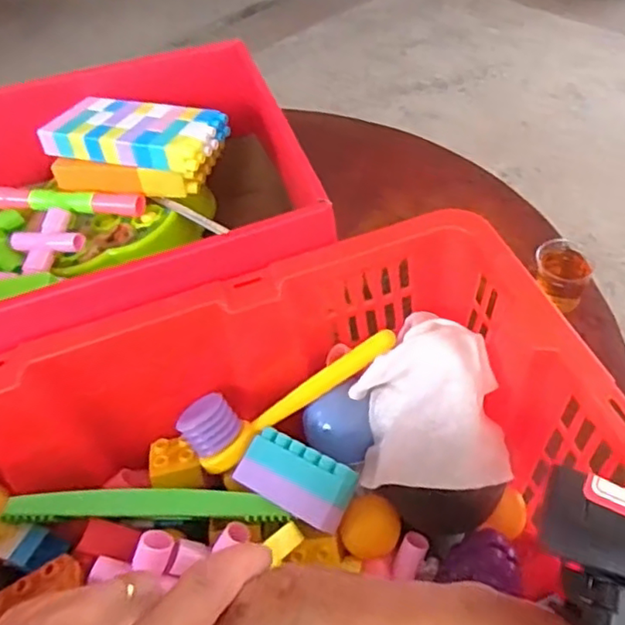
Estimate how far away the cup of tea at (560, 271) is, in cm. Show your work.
Edge pixels: (535, 251), (580, 302)
Real span ≈ 6.2 cm
Apparent span = √((580 − 535)² + (302 − 251)²) = 68 px
Focal length ≈ 600 px
Depth = focal length × real span ÷ apparent span = 600 × 6.2 ÷ 68 = 54.7 cm
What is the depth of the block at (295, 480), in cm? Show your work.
Edge pixels: (244, 453), (348, 506)
Real span ≈ 7.3 cm
Apparent span = √((348 − 244)² + (506 − 453)²) = 117 px
Depth = focal length × real span ÷ apparent span = 600 × 7.3 ÷ 117 = 37.4 cm
